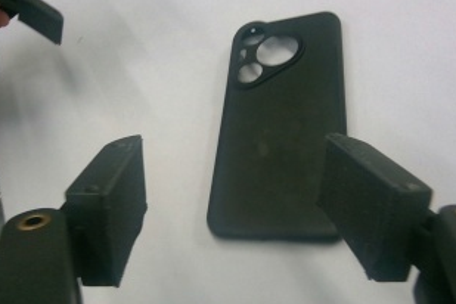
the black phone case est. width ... 8 cm.
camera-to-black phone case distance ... 20 cm.
